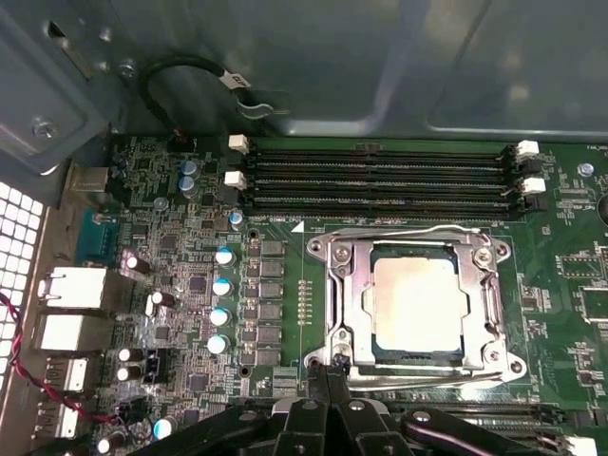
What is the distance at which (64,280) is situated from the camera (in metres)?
0.159

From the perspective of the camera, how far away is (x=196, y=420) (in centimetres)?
17.1

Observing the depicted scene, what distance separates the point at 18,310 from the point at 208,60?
5.04 inches

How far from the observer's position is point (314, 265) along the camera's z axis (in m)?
0.191

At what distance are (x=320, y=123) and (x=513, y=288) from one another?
0.432 feet

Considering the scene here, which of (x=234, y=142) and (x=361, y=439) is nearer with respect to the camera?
(x=361, y=439)

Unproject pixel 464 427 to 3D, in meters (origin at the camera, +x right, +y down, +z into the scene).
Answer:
(0.042, 0.051, 0.097)

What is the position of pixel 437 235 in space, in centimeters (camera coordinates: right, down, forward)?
(6.9, 0.1, 19.3)

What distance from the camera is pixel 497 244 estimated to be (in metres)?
0.193

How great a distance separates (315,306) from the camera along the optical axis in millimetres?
185

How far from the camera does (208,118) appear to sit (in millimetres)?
199

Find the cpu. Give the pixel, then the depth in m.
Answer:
[418, 303], 0.178 m

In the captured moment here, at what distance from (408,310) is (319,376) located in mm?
60

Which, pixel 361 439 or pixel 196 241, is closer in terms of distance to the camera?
pixel 361 439

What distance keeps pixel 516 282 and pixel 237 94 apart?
0.548ft

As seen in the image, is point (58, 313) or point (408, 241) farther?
point (408, 241)

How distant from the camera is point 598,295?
7.35 inches

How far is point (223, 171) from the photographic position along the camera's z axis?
0.676 feet
